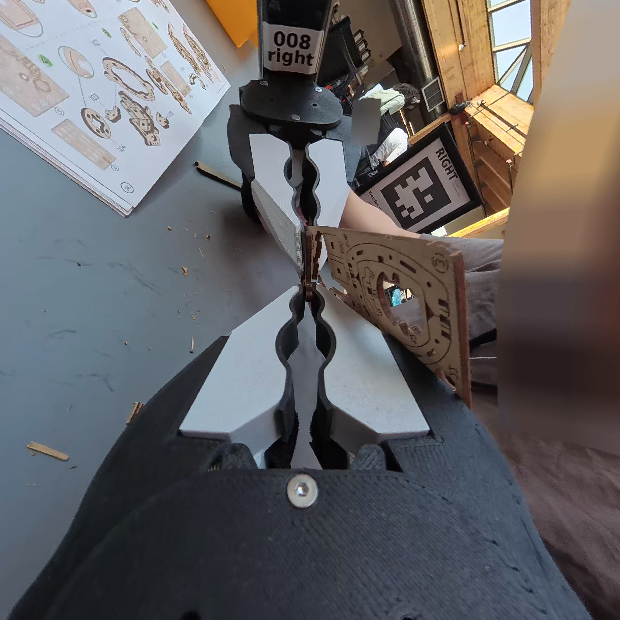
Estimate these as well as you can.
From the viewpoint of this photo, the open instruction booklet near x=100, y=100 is 0.150 meters away.
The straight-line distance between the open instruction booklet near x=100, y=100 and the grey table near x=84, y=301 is 0.123 meters.
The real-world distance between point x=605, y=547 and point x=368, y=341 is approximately 0.264 meters.
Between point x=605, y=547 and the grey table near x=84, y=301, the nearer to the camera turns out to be the grey table near x=84, y=301.
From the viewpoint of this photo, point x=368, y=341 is 0.093 meters away.
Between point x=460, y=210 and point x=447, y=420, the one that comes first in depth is point x=447, y=420.
